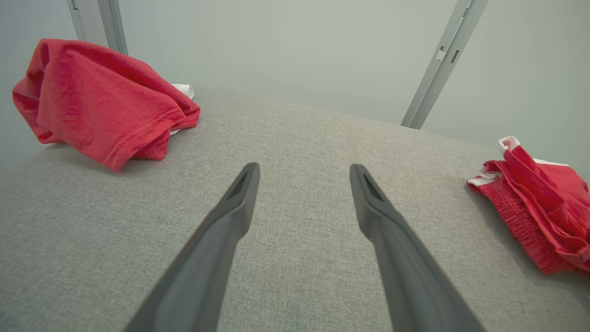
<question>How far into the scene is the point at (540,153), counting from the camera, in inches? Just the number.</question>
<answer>28.7</answer>
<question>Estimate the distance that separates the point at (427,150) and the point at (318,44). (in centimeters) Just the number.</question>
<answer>45.4</answer>
